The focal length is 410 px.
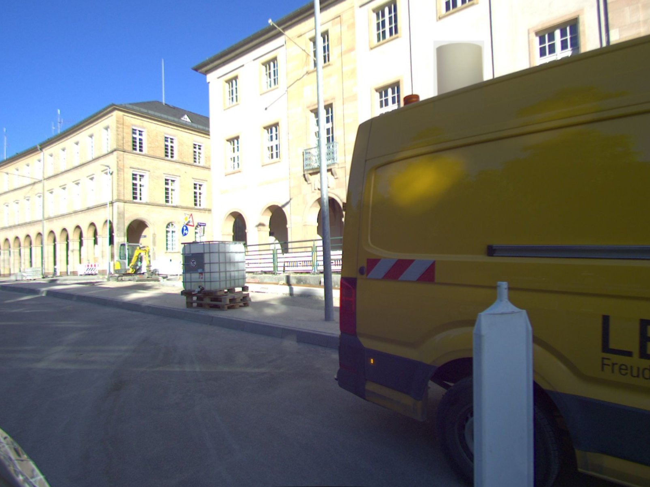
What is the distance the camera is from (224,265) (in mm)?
8808

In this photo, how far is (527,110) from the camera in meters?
2.31

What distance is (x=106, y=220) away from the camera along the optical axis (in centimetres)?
3432

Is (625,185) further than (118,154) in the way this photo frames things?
No

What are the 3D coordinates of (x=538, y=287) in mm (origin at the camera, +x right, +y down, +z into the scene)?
(1157, 230, 2199)

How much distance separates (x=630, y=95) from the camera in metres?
2.01

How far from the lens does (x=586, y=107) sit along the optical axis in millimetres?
2116

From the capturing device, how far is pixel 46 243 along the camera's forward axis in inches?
1669

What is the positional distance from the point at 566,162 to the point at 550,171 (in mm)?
88

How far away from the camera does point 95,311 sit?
10070 mm

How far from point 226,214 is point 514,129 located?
23.7 metres

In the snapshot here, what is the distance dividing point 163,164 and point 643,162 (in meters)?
38.8

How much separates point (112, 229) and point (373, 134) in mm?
43193

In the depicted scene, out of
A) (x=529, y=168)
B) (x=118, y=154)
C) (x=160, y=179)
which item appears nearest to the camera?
(x=529, y=168)

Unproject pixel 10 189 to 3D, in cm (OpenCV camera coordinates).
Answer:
(-3752, -628, 4828)

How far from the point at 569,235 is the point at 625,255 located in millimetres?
259

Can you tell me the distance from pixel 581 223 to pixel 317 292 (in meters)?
11.1

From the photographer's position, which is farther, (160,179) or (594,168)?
(160,179)

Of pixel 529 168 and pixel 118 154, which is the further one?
pixel 118 154

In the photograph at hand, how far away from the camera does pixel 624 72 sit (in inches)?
79.8

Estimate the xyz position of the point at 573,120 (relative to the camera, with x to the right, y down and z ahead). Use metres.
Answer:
(1.32, -0.64, 2.16)

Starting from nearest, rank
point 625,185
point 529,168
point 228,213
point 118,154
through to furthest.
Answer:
point 625,185 < point 529,168 < point 228,213 < point 118,154

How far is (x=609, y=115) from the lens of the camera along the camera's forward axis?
2.06m
